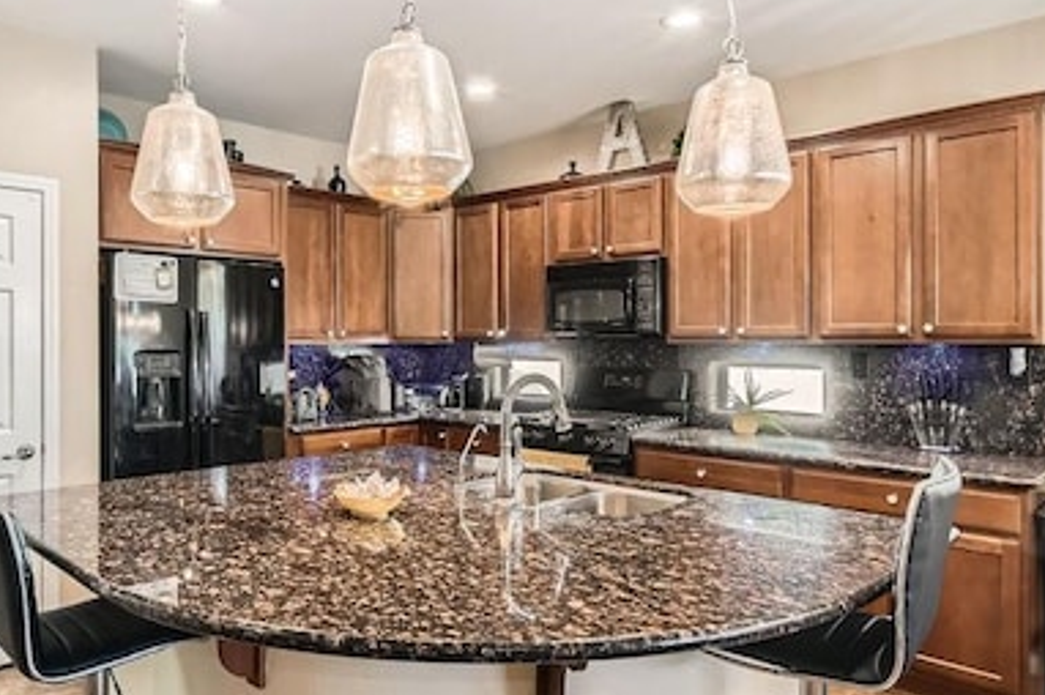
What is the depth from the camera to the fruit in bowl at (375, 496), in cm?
198.6
